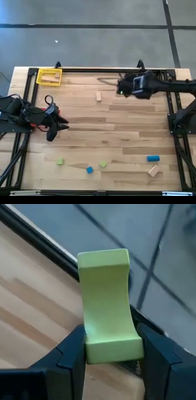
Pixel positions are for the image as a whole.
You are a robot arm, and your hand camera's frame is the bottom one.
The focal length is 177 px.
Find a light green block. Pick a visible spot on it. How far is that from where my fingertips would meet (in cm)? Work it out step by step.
Where the fingertips would meet: pixel (111, 332), depth ≈ 10.9 cm
Light green block: pixel (106, 305), depth ≈ 10.7 cm
Forward = object depth - fingertip depth = 10.7 - 10.9 = -0.2 cm
Right of the fingertips ≈ -0.3 cm
Down from the fingertips ≈ -1.7 cm
Distance = sqrt(forward^2 + right^2 + down^2) = sqrt((-0.2)^2 + (-0.3)^2 + (-1.7)^2) = 1.7 cm
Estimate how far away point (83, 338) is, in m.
0.09
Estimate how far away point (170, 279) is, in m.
2.16
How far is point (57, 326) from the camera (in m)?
0.30
